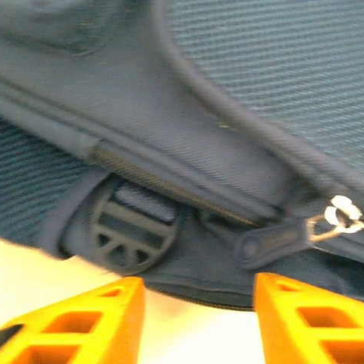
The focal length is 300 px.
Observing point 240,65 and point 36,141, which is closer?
point 240,65

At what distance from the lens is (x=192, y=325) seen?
0.134m

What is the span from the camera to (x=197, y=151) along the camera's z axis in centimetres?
9.8

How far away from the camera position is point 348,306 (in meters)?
0.067

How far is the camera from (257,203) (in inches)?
3.91

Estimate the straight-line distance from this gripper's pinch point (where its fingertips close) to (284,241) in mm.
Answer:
31

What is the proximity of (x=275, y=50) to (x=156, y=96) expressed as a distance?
39mm

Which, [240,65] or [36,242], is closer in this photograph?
[240,65]

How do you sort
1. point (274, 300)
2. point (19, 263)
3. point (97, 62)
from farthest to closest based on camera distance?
point (19, 263)
point (97, 62)
point (274, 300)

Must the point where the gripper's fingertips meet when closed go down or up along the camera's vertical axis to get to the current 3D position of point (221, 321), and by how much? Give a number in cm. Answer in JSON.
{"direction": "down", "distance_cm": 2.9}

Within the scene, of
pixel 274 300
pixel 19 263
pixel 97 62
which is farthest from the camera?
pixel 19 263

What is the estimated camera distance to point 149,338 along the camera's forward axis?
0.437 feet

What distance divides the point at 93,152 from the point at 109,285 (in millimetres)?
45

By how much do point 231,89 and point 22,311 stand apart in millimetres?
134

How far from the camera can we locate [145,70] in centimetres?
9.8

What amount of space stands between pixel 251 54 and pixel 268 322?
2.93 inches

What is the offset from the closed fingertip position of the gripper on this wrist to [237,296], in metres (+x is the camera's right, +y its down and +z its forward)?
(0.015, 0.009, 0.019)

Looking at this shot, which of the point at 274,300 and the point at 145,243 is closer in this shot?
the point at 274,300

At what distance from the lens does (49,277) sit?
0.141 metres

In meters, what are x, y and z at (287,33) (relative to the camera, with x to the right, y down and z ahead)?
(0.030, -0.043, 0.084)

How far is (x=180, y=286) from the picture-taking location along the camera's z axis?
4.52 inches

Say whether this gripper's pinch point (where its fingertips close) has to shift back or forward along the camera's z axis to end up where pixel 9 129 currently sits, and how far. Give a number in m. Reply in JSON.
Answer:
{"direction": "forward", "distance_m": 0.030}

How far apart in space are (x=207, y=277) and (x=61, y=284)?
2.84 inches

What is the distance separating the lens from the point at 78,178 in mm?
117

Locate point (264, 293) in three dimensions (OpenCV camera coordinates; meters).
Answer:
(0.023, 0.031, 0.081)

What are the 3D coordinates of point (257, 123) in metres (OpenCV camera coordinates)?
(0.021, -0.016, 0.080)

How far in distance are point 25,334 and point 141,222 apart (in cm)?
5.6
